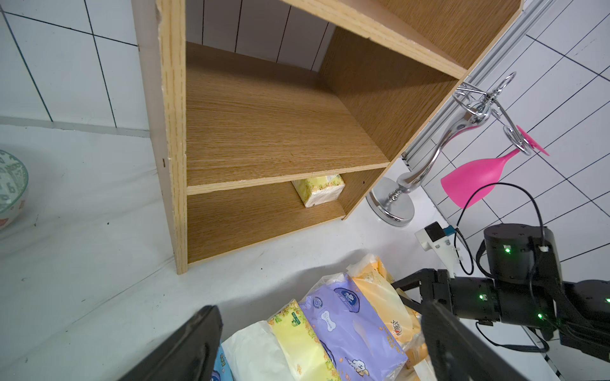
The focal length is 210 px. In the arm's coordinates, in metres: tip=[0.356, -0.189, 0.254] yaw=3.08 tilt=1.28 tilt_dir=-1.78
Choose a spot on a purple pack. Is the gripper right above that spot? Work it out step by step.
Purple pack: at (365, 352)
Where the gripper would land: (237, 369)
Offset right in the image ≈ 0.153 m
Offset up in the image ≈ 0.022 m
Image right, in the arm's axes = (cos(yaw), sin(yaw)) = (cos(3.08), sin(3.08)) = (-0.998, 0.062)
Image up, in the arm's axes = (-sin(yaw), cos(yaw)) = (-0.062, -0.998)
Move = offset right · image right + offset up · image up = 0.153 · (-0.998, 0.062) + 0.022 · (-0.062, -0.998) = (-0.154, -0.012) m
Goal = tip + move = (0.356, -0.189) + (-0.154, -0.012) = (0.202, -0.201) m
Length of the move = √((-0.154)² + (-0.012)²) = 0.154 m
Lined up (within 0.02 m)? 0.154 ≥ 0.02, so no
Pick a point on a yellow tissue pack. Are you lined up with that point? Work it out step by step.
Yellow tissue pack: at (310, 364)
Where the gripper would land: (237, 369)
Offset right in the image ≈ 0.078 m
Offset up in the image ≈ 0.007 m
Image right, in the arm's axes = (cos(yaw), sin(yaw)) = (cos(3.08), sin(3.08)) = (-0.998, 0.062)
Image up, in the arm's axes = (-sin(yaw), cos(yaw)) = (-0.062, -0.998)
Move = offset right · image right + offset up · image up = 0.078 · (-0.998, 0.062) + 0.007 · (-0.062, -0.998) = (-0.078, -0.002) m
Goal = tip + move = (0.356, -0.189) + (-0.078, -0.002) = (0.278, -0.191) m
Length of the move = √((-0.078)² + (-0.002)²) = 0.078 m
Lined up (within 0.02 m)? 0.078 ≥ 0.02, so no
